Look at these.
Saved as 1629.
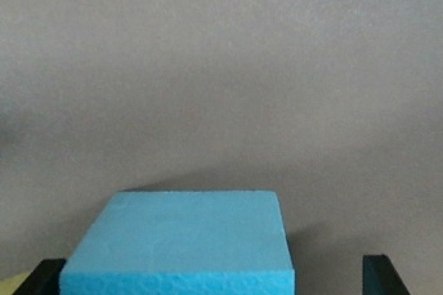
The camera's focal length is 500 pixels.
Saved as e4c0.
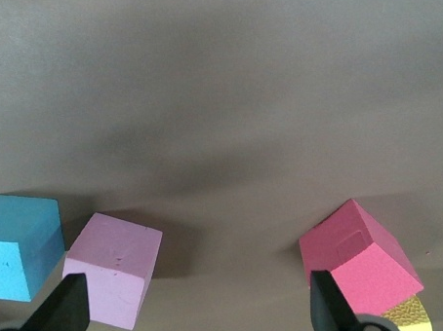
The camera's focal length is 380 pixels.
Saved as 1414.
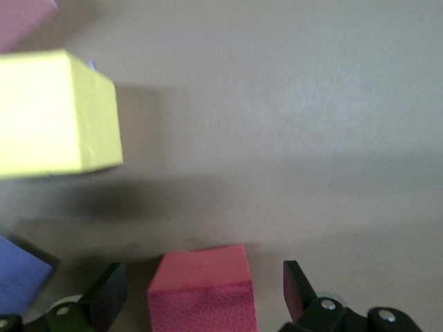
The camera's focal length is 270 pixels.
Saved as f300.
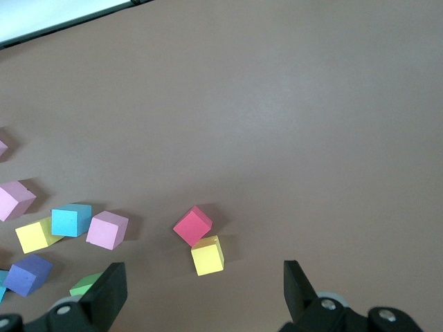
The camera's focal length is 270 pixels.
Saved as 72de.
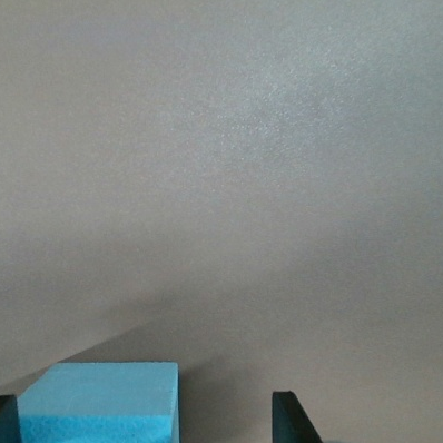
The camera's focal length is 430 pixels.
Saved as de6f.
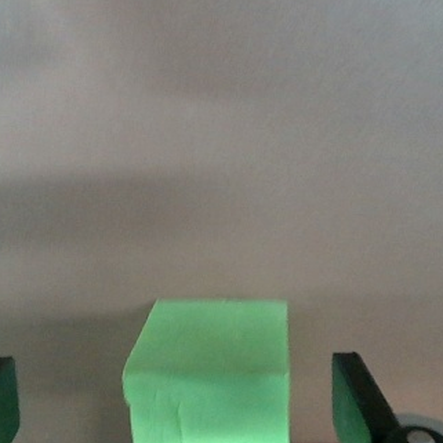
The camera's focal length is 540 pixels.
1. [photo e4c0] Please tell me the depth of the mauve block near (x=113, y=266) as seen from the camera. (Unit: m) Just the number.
0.286
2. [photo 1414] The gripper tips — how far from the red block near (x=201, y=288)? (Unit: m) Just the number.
0.020
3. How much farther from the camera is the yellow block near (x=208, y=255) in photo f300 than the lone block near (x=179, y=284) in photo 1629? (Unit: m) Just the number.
0.468
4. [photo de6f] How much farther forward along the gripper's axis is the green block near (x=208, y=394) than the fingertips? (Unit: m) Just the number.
0.016
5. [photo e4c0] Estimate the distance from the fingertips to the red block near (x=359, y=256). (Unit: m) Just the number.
0.147
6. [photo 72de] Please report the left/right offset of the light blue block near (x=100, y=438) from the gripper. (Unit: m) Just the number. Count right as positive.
-0.015
